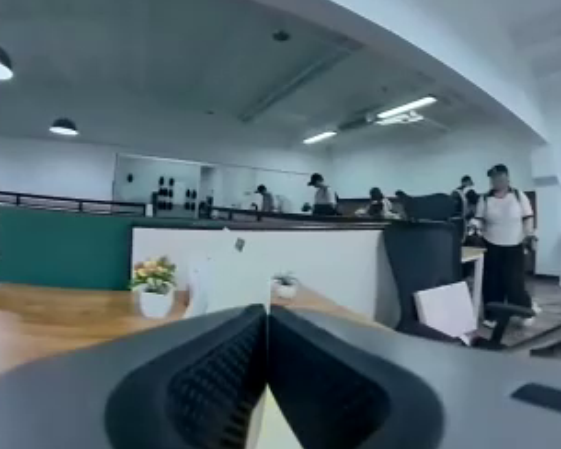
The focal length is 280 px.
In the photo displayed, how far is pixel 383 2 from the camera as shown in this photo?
133.6cm

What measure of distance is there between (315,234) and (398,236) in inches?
17.64

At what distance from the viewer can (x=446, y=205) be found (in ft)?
4.31

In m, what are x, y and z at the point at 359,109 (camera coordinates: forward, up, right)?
(5.364, 2.365, 1.693)

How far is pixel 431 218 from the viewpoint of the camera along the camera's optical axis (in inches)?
53.28

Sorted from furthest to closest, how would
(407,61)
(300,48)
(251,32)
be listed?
(300,48), (251,32), (407,61)

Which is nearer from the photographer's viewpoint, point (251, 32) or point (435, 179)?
point (251, 32)

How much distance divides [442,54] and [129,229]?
2261 mm

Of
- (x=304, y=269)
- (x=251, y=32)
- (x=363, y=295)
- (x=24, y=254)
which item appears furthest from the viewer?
(x=251, y=32)

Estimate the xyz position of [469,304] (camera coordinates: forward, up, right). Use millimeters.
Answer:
(1218, -414, 908)

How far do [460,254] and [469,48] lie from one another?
1951 millimetres

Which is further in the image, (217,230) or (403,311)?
(403,311)

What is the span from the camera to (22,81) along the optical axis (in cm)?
355.9

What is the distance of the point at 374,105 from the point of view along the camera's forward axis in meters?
5.17

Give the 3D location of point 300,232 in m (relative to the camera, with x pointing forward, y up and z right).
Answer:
(1.052, -0.032, 0.076)

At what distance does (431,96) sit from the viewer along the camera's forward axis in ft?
12.34

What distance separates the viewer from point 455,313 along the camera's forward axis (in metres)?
1.18

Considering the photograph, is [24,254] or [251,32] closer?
[24,254]

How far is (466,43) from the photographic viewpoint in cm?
189.0

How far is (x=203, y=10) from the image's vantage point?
104.89 inches

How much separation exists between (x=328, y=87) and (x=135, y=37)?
336.7cm

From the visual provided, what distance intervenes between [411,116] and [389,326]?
432.8cm

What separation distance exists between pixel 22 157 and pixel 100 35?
2.81m
